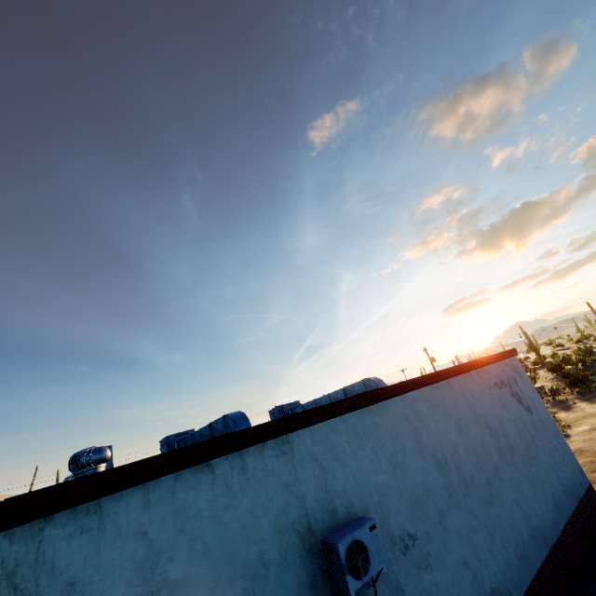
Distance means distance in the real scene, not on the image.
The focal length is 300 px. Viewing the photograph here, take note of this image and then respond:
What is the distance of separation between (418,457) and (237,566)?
3.92 meters

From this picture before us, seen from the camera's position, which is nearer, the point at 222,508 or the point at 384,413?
the point at 222,508

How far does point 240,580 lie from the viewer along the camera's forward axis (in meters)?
3.59

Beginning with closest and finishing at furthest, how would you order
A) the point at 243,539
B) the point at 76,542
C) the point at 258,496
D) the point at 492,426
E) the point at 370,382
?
1. the point at 76,542
2. the point at 243,539
3. the point at 258,496
4. the point at 492,426
5. the point at 370,382

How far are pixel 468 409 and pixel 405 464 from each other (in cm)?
298

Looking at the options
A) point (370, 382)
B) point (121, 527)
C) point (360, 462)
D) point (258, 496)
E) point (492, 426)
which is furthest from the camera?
point (370, 382)

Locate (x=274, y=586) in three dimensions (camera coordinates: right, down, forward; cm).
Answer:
(-30, 361, 373)

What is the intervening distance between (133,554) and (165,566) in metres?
0.38

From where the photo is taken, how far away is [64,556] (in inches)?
117

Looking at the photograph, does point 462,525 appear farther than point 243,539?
Yes

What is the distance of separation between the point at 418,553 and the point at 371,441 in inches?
71.1

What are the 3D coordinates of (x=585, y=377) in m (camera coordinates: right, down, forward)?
(26.15, 7.25, 27.12)

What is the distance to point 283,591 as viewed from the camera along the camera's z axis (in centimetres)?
376

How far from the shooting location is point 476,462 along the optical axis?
6.78m

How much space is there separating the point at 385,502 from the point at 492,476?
3486 mm

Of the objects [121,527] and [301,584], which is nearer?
[121,527]

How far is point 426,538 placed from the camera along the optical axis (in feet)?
17.0

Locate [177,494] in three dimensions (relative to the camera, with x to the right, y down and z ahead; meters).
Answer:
(-1.48, 2.42, 3.66)

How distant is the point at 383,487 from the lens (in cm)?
521

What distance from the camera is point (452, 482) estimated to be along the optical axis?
610 centimetres

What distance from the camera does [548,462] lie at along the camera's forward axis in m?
8.32

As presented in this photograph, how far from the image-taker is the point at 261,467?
4.32 m

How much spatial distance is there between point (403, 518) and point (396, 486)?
46 cm
